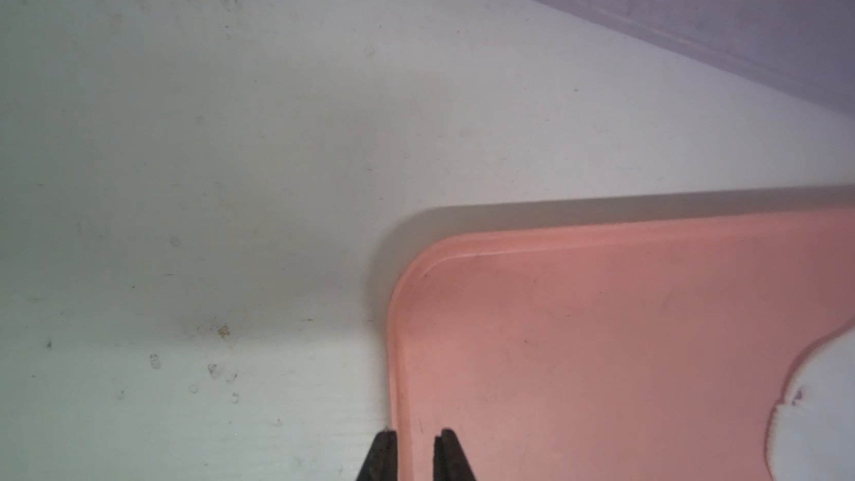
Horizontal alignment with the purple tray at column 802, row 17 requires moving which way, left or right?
Right
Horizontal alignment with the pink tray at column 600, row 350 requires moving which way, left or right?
Right
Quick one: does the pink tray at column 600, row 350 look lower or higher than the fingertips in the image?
Higher
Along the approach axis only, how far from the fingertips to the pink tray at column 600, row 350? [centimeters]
6.3 centimeters
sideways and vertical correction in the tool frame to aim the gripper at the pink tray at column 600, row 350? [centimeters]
Right 8.5 centimeters, then down 2.4 centimeters
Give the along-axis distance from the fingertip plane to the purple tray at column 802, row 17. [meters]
0.138 meters
